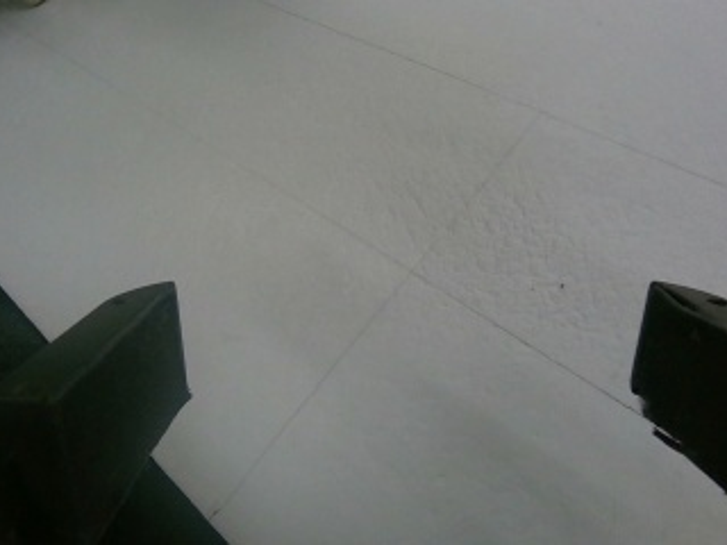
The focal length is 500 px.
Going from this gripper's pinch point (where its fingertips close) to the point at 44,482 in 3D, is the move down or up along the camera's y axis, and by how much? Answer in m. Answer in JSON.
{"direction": "down", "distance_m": 0.019}

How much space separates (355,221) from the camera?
203 millimetres

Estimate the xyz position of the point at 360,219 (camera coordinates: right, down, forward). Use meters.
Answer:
(-0.001, -0.022, 0.203)

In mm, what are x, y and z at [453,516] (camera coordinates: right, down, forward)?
(27, 73, 148)

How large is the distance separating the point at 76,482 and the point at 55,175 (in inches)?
9.20

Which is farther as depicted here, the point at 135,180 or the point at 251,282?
the point at 135,180

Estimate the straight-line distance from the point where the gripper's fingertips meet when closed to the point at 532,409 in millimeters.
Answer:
74

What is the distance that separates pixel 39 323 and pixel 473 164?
7.64 inches

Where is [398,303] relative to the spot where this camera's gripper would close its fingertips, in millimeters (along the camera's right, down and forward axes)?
(4, 5, 70)

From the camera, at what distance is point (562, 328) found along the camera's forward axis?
168 millimetres

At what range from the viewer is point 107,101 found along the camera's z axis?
267 millimetres

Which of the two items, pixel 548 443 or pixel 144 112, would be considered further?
pixel 144 112

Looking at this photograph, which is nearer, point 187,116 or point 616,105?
point 616,105

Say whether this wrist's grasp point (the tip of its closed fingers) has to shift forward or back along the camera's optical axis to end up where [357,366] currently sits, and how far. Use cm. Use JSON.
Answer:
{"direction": "forward", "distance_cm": 6.2}

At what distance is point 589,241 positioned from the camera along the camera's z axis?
0.180 meters

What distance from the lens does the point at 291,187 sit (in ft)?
0.711

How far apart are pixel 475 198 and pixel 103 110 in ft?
0.672

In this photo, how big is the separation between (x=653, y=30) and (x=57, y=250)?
0.288m

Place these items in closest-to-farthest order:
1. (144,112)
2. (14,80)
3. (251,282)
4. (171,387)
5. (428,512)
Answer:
1. (171,387)
2. (428,512)
3. (251,282)
4. (144,112)
5. (14,80)

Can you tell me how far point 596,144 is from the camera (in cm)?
19.9

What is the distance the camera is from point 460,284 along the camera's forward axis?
0.182m

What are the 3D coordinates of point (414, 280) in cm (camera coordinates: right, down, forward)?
(1.9, 0.3, 18.6)

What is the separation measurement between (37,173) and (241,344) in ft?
0.515

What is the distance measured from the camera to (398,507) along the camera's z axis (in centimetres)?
15.2

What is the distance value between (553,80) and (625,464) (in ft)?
0.526

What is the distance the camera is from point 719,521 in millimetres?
135

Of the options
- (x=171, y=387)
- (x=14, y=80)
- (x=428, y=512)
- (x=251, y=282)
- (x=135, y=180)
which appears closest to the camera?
(x=171, y=387)
